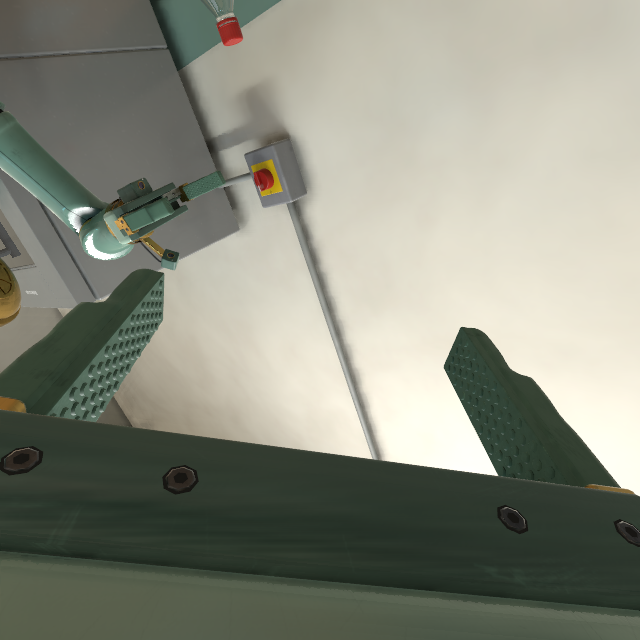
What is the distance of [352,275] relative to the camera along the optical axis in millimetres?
1010

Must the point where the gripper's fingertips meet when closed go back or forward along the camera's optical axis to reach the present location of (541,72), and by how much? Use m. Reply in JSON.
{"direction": "forward", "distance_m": 0.445}

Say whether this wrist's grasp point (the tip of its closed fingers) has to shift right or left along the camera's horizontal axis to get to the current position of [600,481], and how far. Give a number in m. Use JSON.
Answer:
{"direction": "right", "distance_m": 0.067}

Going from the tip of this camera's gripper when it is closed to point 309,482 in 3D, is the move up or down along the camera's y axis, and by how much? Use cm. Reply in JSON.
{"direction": "down", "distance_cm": 2.3}

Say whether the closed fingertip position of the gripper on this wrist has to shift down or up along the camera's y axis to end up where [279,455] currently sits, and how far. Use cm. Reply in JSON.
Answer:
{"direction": "down", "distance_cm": 2.0}

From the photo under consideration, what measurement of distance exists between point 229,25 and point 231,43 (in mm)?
27

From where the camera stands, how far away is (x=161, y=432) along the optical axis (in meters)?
0.063

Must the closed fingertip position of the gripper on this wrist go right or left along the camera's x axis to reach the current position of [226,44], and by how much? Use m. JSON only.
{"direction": "left", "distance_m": 0.147}

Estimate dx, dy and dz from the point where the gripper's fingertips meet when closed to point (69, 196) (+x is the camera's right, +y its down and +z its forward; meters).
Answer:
(-0.369, -0.184, 0.442)

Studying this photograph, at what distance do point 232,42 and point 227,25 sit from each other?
2.5 cm

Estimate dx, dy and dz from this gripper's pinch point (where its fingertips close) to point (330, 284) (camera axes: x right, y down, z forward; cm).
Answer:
(3.0, -9.6, 91.8)

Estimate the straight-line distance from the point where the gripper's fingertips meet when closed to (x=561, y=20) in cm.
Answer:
67.2

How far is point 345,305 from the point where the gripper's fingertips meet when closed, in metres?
0.928

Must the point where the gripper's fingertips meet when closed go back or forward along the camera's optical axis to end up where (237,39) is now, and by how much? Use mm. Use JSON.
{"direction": "forward", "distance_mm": 480}

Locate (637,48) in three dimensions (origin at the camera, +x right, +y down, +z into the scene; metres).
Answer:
(0.419, -0.358, 0.529)

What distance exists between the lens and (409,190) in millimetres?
810

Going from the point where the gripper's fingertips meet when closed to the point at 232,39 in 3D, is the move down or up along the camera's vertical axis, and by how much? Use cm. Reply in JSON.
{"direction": "up", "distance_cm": 43.9}

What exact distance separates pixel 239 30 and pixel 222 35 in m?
0.028

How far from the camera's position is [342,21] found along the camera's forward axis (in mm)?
723

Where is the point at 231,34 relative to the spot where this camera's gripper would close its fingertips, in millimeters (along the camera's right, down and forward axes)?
(-135, -444, 470)
